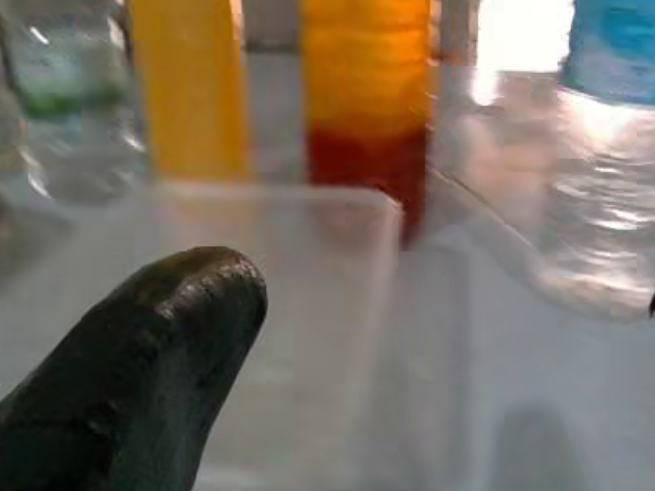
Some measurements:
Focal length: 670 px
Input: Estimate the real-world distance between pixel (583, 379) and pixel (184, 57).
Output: about 9.0 inches
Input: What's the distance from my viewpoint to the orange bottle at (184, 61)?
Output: about 12.9 inches
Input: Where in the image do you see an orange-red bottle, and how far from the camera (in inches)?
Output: (366, 37), 11.4 inches
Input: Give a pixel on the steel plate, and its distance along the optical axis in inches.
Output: This photo doesn't show any steel plate.
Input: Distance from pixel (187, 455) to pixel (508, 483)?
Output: about 5.5 inches
